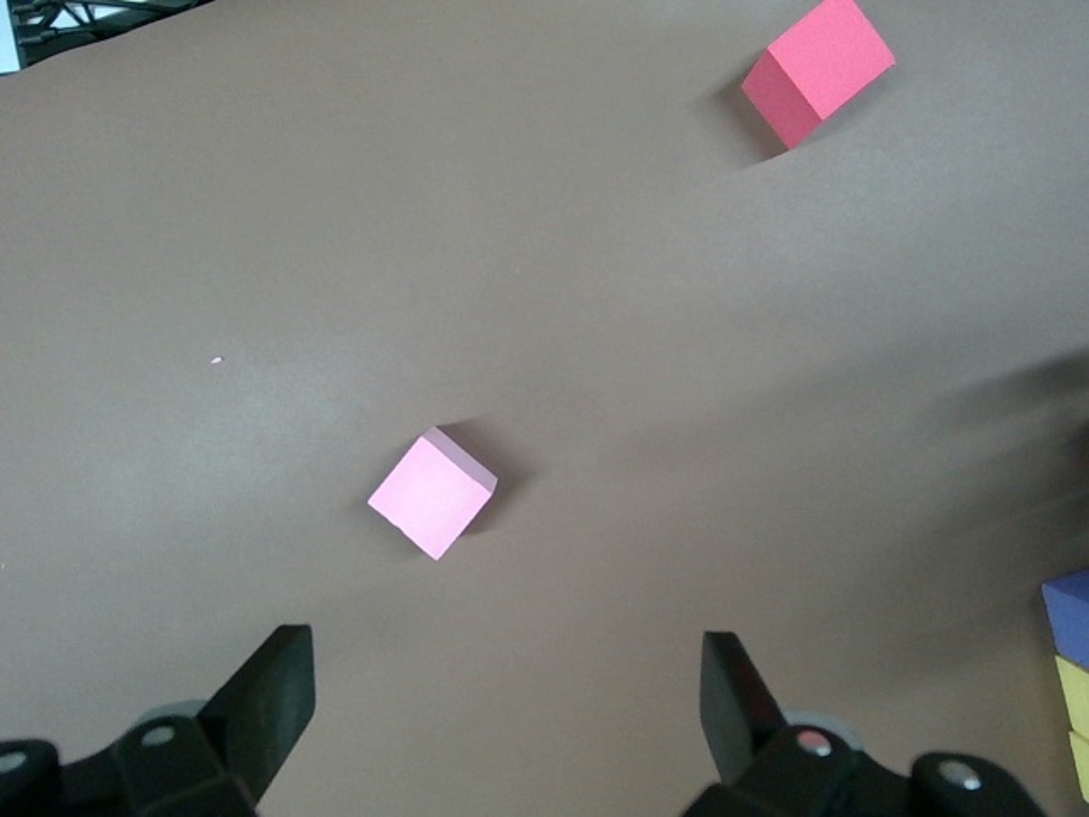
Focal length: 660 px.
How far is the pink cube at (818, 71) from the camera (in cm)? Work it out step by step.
Real span ≈ 5.8 cm
Endpoints: (786, 33), (844, 102)
Span in pixels = √((844 − 786)² + (102 − 33)²) = 90 px
Depth = focal length × real span / span in pixels = 660 × 5.8 / 90 = 42.5 cm
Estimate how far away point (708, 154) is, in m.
0.483
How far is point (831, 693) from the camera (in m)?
0.518
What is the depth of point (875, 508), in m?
0.505
